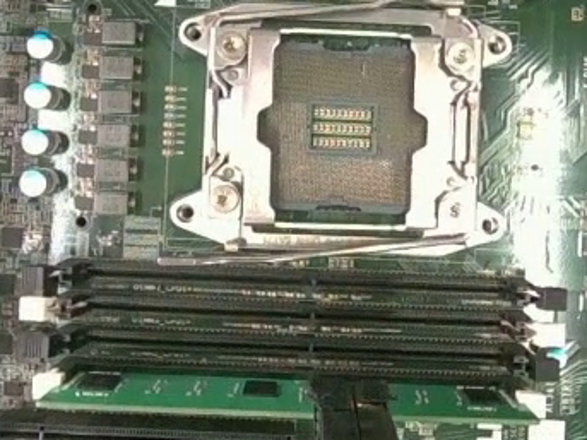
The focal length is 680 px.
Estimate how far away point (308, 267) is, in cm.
21.0
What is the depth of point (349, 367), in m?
0.208
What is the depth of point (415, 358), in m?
0.207
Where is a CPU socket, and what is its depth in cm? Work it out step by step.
Pixel: (341, 134)
Opposite edges: (206, 128), (478, 128)
Size in pixels = 478 - 206 = 272 px
Real size ~ 8.3 cm
Depth = focal length * real size / size in pixels = 680 * 8.3 / 272 = 20.8 cm
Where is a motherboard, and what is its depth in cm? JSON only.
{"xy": [276, 117], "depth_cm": 20.7}
